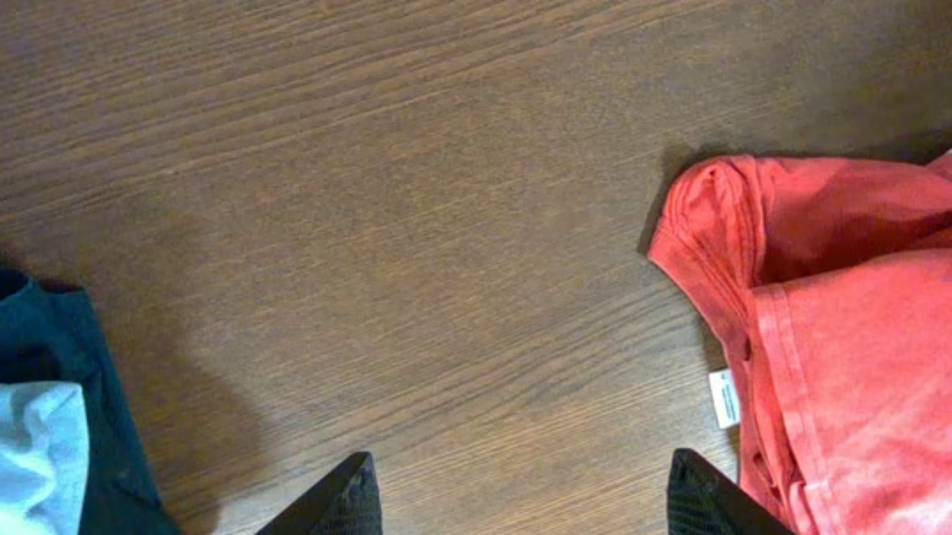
Input: Which way, and how far, should the hand shift sideways to be centered on the navy garment @ column 32, row 339? Give it in mm. No need to be exact.
Output: 214 to the left
Input: Which way, and how far, should the hand shift sideways to be centered on the small pale tag? Give it in mm. No need to be exact.
Output: 110 to the right
Input: Which way, and how far, should the hand shift sideways to be centered on the pale grey garment @ column 23, row 434? Give it in mm. No need to be exact.
Output: 186 to the left
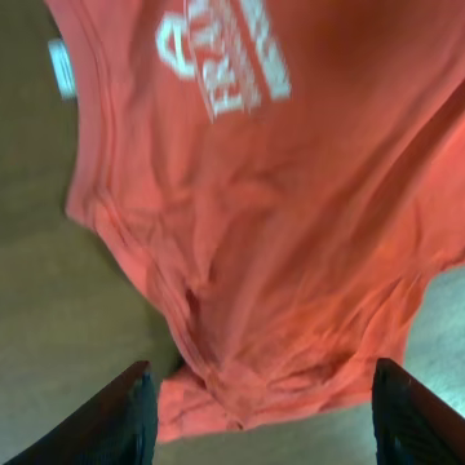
Input: Which way, and how far, should the hand shift sideways to be centered on the orange-red T-shirt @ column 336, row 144? Give it in mm. No need to be exact.
Output: 54 to the right
Input: Which way, and how far, should the hand shift sideways to be centered on the white tag? Give it in mm. No need to be exact.
Output: 142 to the left
